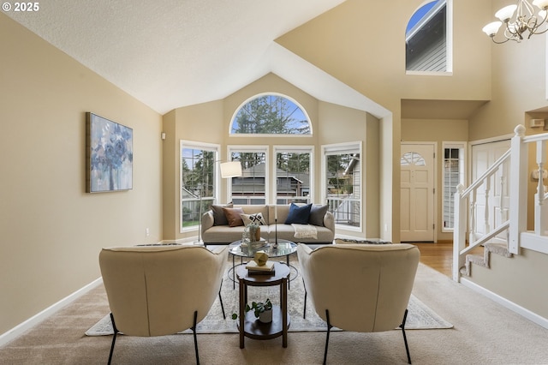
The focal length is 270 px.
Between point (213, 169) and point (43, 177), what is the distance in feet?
10.8

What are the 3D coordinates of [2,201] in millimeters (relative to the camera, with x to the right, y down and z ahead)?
(-2038, 145, 2006)

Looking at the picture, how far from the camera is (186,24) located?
9.30ft

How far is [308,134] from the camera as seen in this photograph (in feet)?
18.6

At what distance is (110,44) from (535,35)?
5.54 meters

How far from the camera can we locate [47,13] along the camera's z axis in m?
2.08

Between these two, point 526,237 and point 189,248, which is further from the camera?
point 526,237

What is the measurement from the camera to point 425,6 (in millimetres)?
4680

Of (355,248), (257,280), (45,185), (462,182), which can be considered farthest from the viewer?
(462,182)

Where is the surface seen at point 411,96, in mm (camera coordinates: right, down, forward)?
(2281, -1428, 4426)

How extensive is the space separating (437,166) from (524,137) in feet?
8.56

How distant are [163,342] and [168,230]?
3.04 metres

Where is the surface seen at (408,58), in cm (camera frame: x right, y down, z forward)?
(252, -231, 498)

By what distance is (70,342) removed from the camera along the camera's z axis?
205cm

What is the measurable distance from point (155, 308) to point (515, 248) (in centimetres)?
322

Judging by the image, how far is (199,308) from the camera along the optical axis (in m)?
1.83

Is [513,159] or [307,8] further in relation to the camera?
[307,8]

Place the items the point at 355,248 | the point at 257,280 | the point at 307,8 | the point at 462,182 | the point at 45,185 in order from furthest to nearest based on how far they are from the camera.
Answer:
the point at 462,182 > the point at 307,8 > the point at 45,185 > the point at 257,280 > the point at 355,248

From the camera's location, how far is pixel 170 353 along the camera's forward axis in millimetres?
1951

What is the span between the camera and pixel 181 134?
4965mm

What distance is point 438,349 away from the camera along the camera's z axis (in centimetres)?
199

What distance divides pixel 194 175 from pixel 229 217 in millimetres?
1370

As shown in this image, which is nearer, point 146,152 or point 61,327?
point 61,327
